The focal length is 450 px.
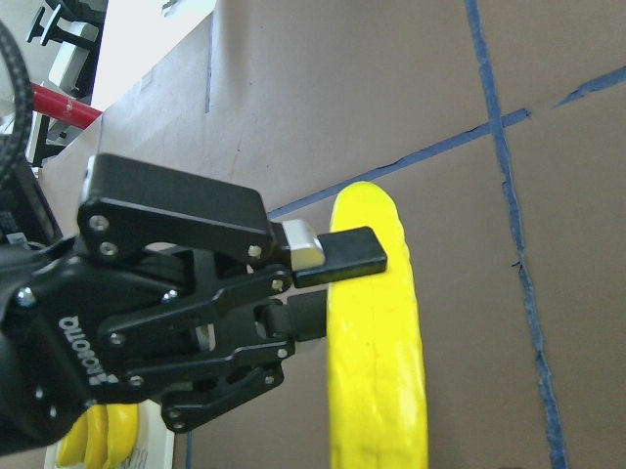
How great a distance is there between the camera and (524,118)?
13.25 inches

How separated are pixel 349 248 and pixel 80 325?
0.10m

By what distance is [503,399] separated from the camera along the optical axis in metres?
0.30

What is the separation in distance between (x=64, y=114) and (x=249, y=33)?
755 millimetres

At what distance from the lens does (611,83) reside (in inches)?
11.85

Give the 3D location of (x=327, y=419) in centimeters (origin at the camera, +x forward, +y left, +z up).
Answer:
(39.6, -1.1, -16.4)

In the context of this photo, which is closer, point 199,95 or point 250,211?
point 250,211

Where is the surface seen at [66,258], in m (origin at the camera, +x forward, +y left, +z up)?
(0.161, 0.088, -0.009)

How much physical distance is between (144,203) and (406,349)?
101mm

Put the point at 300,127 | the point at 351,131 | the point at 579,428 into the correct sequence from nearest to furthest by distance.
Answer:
the point at 579,428, the point at 351,131, the point at 300,127

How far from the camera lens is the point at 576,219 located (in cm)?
29.7

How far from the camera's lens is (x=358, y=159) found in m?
0.44

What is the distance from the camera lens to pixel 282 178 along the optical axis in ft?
1.69

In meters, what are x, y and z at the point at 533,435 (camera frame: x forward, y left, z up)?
(0.285, -0.139, -0.128)

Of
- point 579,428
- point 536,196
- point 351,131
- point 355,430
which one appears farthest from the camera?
point 351,131

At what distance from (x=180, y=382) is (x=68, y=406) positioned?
0.04m

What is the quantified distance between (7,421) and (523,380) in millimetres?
283

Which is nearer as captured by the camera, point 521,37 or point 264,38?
point 521,37

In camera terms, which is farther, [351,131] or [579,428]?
[351,131]

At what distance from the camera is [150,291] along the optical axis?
0.17 metres

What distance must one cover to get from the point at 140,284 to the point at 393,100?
33.2 centimetres

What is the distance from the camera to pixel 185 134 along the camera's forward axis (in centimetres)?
70.0

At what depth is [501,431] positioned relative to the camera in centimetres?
29.8
